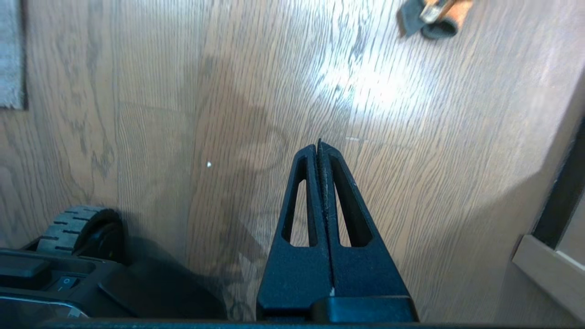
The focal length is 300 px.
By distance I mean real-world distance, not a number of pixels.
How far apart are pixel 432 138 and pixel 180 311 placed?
0.480 m

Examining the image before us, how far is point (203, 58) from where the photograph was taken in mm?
463

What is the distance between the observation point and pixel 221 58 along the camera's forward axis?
0.463 m

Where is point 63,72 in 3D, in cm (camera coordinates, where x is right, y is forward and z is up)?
(-37.0, 47.1, 14.7)

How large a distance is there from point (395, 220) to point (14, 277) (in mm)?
539

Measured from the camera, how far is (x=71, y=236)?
0.419 meters

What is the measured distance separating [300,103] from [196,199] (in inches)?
9.93

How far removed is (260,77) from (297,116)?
87mm

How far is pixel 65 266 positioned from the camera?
0.353 metres

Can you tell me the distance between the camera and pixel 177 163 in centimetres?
50.8

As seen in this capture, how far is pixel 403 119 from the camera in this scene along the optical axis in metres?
0.486

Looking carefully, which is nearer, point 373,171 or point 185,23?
point 185,23

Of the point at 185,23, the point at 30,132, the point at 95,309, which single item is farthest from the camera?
the point at 30,132

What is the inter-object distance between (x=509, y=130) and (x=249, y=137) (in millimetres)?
444

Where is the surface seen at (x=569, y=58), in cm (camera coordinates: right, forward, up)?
(44.9, 46.2, 17.0)

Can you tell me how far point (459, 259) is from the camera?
55.0 cm

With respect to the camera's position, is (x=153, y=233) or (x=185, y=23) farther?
(x=153, y=233)

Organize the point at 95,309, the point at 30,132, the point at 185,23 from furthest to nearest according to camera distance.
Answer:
the point at 30,132
the point at 185,23
the point at 95,309

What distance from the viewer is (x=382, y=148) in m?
0.499

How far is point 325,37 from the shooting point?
45.3cm

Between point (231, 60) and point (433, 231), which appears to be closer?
point (231, 60)

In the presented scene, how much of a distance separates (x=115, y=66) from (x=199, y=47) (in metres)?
0.141

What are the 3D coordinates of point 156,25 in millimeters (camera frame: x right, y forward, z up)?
(-209, 450, 215)
